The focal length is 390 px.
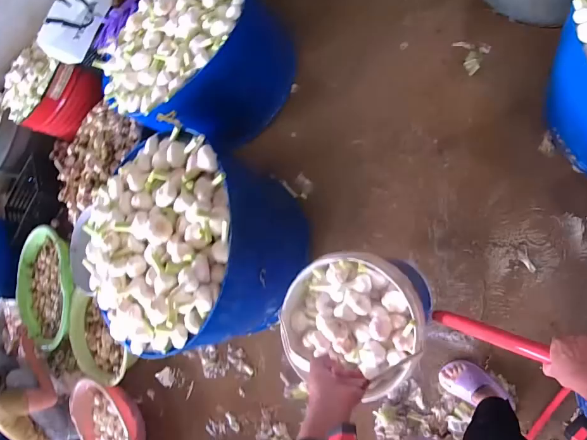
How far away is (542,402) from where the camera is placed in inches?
36.65

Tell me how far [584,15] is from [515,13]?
607mm

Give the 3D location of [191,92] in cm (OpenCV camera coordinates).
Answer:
(-31.6, -37.1, 108.2)

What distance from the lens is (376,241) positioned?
122.2cm

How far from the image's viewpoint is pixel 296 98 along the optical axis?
4.725 feet

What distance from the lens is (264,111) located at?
55.47 inches

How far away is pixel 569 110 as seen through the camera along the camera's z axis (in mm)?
867

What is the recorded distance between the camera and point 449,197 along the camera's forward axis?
1.141 metres

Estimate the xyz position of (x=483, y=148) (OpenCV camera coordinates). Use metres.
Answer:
(0.589, -0.242, 1.118)

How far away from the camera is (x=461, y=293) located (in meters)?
1.090

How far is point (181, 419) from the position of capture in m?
1.520

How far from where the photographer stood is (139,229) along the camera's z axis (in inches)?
37.13

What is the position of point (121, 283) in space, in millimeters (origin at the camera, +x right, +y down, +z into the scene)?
(-481, 153, 981)
